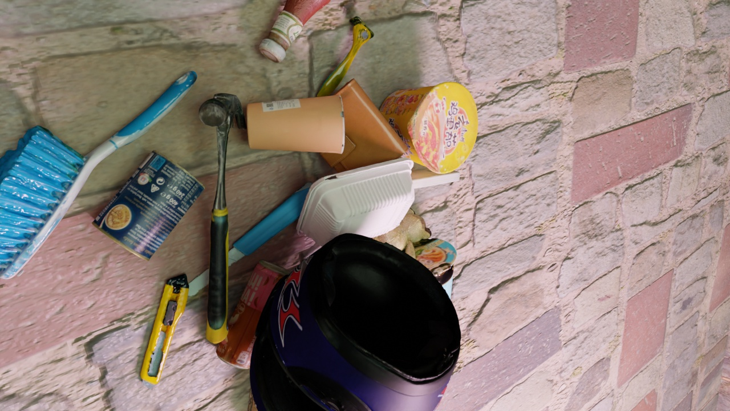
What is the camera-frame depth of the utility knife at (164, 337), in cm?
68.9
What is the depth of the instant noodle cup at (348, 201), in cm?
76.9
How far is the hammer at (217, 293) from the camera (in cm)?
66.2
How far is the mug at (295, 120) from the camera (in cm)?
69.0
